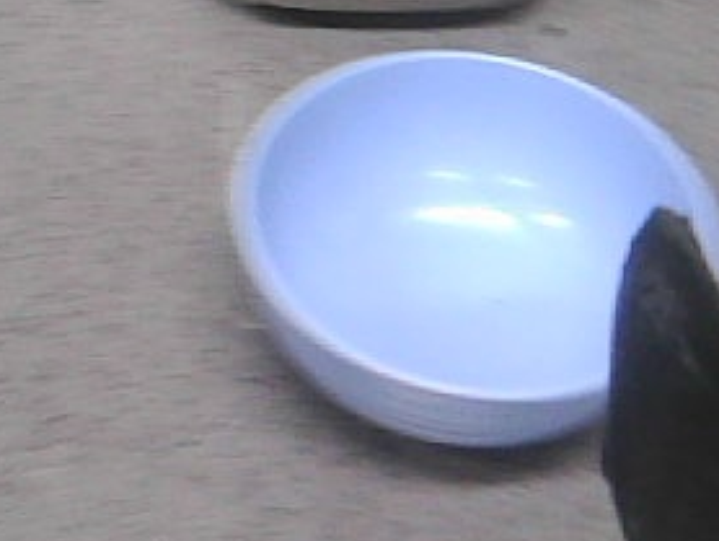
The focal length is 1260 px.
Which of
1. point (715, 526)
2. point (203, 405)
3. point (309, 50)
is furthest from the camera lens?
point (309, 50)

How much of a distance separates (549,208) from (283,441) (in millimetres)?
114

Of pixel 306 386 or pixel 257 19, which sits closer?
pixel 306 386

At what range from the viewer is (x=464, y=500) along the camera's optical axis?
35.8 cm

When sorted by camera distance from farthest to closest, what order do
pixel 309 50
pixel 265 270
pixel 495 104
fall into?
pixel 309 50, pixel 495 104, pixel 265 270

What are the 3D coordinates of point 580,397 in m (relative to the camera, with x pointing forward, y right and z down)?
(0.319, 0.054, 0.030)

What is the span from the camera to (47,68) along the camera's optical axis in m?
0.461

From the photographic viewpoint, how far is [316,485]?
356 mm

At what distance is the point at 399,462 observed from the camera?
364 mm

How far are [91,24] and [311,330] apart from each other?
0.706 feet

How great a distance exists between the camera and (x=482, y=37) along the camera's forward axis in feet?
1.643

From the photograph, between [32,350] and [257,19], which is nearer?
[32,350]

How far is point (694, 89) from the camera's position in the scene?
491mm

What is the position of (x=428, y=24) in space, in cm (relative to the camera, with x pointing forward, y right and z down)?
(50.2, 2.8, -9.8)

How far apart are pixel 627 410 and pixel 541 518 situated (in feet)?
0.822

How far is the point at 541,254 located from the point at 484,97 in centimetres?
5.3

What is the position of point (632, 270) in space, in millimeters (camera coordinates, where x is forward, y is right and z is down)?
(114, 24, 0)

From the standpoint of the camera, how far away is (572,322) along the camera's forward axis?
39.1 centimetres

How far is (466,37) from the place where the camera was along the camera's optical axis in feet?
1.639

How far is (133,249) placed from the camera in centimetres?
40.6

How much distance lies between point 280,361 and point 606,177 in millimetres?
115

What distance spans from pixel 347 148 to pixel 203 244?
0.058 metres

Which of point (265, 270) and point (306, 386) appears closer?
point (265, 270)
